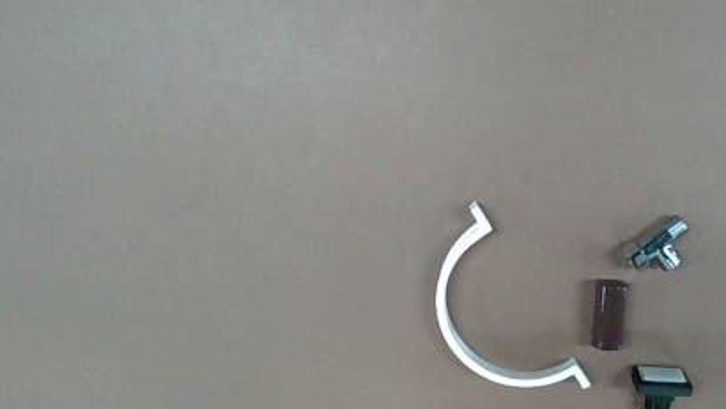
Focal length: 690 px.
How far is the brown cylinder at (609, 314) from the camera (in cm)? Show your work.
True size ≈ 6.4 cm
Opposite edges: (606, 349), (612, 281)
Size in pixels = sqrt((612 - 606)^2 + (349 - 281)^2) = 68 px
Distance = focal length * true size / size in pixels = 690 * 6.4 / 68 = 64.9 cm
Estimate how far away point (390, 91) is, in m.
0.612
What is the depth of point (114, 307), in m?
0.659
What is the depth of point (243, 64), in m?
0.611
